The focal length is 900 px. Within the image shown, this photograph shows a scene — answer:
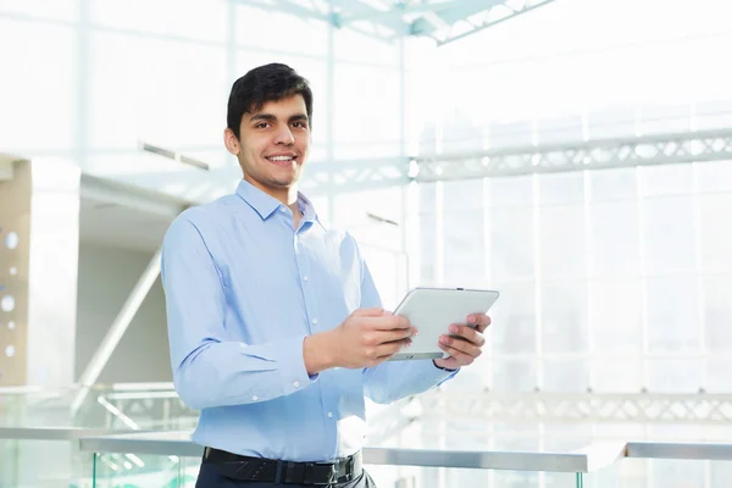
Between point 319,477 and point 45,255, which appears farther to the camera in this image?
point 45,255

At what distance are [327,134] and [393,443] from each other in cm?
1546

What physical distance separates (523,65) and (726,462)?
19.0m

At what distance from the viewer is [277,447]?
2.09m

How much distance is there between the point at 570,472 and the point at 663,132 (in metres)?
18.4

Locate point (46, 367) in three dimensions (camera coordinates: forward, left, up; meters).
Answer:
(10.48, 3.71, -1.44)

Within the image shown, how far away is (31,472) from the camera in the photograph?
6.40 meters

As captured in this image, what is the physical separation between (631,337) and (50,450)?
1662 cm

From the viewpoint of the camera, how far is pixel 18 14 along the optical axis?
10289 millimetres

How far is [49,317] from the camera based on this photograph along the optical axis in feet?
34.8

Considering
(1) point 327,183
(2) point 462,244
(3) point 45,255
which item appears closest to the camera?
(3) point 45,255

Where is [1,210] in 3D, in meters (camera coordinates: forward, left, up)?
(10.54, 4.25, 0.39)

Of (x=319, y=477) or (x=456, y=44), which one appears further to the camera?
(x=456, y=44)

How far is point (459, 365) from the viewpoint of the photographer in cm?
229

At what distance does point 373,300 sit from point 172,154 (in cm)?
1106

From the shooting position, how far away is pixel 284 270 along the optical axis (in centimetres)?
220

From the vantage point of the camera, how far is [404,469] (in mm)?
3422

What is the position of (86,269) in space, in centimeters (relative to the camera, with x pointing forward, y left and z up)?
(1855, 575, -51)

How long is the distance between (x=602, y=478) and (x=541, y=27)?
19.4m

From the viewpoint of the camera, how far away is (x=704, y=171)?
1989cm

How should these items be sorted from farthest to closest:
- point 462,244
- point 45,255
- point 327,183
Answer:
point 462,244 > point 327,183 > point 45,255

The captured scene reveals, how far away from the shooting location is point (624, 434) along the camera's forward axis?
61.3 feet
